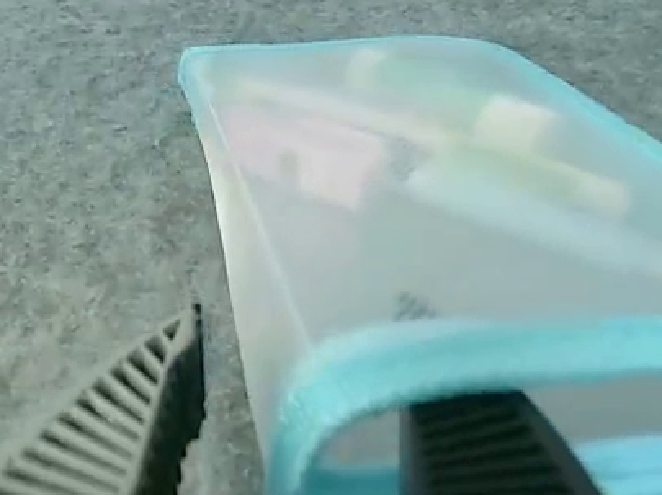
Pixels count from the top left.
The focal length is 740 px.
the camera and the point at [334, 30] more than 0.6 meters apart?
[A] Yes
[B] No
[B] No
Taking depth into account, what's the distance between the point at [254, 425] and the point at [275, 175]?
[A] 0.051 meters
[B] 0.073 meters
[B] 0.073 meters
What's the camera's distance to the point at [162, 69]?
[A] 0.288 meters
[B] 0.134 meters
[A] 0.288 meters
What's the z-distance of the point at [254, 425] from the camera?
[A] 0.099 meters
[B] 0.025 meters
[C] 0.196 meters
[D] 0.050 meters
[C] 0.196 meters
